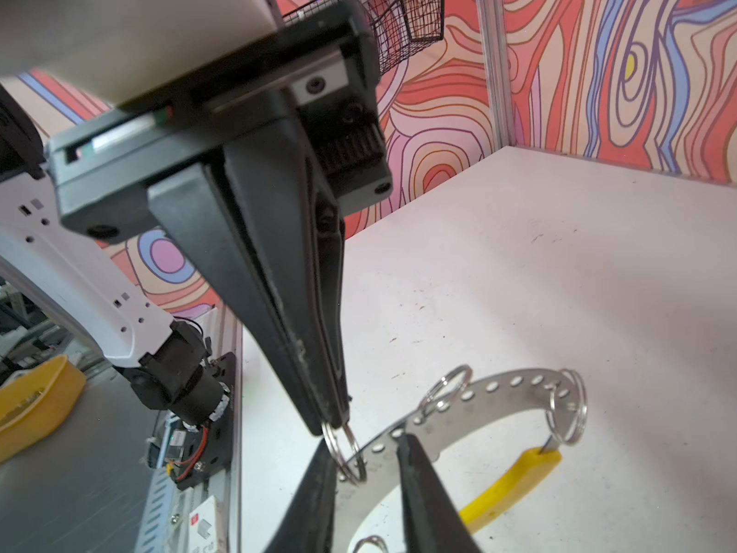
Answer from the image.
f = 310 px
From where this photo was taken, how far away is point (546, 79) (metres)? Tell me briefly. Seen from the camera, point (546, 79) lies at a depth of 0.620 m.
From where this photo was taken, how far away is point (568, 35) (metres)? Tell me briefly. Seen from the camera, point (568, 35) lies at a depth of 0.546 m.
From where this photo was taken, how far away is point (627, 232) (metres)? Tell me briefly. Seen from the camera, point (627, 232) lies at a depth of 0.416 m.
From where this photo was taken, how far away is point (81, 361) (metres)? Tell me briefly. Seen from the camera, point (81, 361) lies at a depth of 0.737 m.
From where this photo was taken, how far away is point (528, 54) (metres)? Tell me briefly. Seen from the camera, point (528, 54) lies at a depth of 0.632 m.
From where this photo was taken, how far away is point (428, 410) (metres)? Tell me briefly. Seen from the camera, point (428, 410) lies at a depth of 0.095 m.
